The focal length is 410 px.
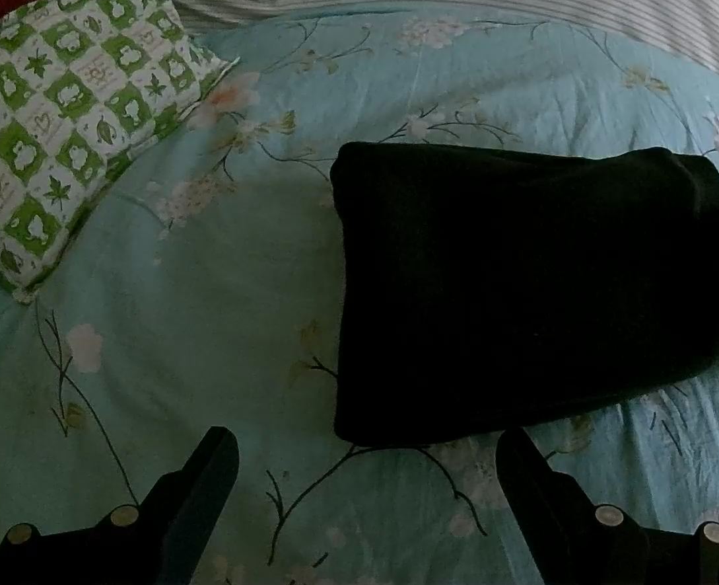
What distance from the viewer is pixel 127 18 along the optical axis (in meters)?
0.295

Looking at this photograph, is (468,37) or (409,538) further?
(468,37)

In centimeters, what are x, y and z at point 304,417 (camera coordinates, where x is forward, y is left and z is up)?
(19.0, 2.7, -6.0)

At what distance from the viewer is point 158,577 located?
55 millimetres

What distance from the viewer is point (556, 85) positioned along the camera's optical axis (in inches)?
13.22

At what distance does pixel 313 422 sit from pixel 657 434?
0.181m

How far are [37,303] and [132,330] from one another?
4.52 inches

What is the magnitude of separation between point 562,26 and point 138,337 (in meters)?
0.544

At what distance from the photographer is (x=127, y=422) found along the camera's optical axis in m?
0.193

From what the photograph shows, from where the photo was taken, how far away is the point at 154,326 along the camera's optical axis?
227 millimetres

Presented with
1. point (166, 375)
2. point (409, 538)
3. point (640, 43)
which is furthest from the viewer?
point (640, 43)

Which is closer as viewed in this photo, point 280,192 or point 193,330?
point 193,330

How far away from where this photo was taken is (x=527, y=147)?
0.979 feet

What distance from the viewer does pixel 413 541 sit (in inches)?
5.91

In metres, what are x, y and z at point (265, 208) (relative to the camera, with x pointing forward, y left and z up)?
(0.278, 0.066, 0.059)

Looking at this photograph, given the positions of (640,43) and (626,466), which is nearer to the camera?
(626,466)

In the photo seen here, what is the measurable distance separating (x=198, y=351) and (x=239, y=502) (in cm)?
8.9

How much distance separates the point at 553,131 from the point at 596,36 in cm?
21.4

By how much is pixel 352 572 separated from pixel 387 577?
15 mm

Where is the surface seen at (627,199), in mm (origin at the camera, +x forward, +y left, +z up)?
(174, -138, 50)

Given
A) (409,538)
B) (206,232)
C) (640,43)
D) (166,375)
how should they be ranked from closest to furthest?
(409,538), (166,375), (206,232), (640,43)

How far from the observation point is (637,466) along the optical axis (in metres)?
0.155

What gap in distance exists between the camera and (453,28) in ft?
1.293
